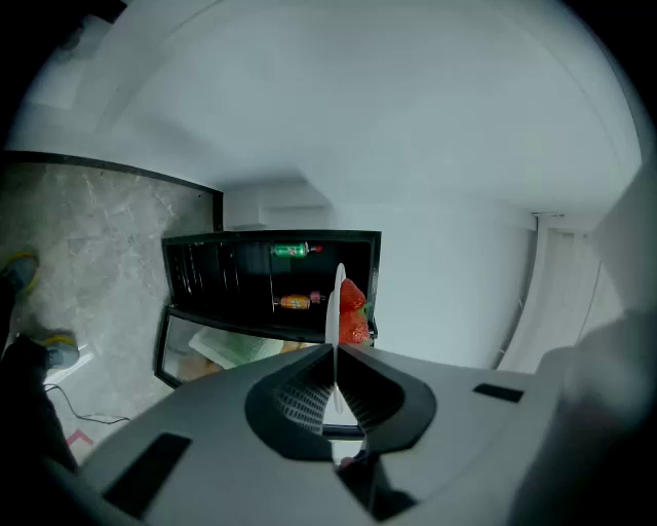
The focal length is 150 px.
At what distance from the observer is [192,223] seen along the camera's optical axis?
2.478 ft

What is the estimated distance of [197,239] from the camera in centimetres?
53.3

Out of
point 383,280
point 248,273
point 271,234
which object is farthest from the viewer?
point 383,280

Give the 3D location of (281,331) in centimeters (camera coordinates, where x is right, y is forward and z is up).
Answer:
(-17.9, 53.8, -25.2)

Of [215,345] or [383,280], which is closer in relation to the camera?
[215,345]

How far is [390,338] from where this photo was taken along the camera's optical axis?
1.03m

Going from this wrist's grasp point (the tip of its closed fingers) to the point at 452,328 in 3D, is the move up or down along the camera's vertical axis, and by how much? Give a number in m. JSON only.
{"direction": "down", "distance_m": 0.458}

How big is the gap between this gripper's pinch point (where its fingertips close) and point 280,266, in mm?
628

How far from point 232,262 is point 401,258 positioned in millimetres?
983

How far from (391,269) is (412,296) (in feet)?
0.81

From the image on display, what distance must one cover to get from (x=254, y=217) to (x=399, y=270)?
1.00 m

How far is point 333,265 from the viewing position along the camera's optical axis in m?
0.68

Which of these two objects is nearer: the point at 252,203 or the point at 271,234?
the point at 271,234

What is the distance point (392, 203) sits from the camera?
2.890 ft

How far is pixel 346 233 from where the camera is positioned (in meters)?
0.48

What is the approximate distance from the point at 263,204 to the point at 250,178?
19.6cm

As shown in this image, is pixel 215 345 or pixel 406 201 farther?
pixel 406 201

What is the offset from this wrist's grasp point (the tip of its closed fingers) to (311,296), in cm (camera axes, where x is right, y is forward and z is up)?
(-8.7, 55.2, -8.7)

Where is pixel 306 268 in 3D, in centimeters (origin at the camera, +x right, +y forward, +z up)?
(-10.4, 68.5, -2.1)

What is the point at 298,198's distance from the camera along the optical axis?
2.957 ft

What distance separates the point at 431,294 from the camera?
3.157 ft

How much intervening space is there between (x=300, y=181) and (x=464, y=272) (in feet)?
4.21

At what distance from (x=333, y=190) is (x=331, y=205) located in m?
0.09

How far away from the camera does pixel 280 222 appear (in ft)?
3.11

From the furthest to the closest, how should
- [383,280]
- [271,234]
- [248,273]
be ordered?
[383,280], [248,273], [271,234]

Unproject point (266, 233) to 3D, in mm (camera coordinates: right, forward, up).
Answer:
(-214, 497, 103)

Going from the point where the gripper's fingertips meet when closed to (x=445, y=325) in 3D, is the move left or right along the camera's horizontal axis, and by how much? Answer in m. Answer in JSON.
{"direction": "right", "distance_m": 0.884}
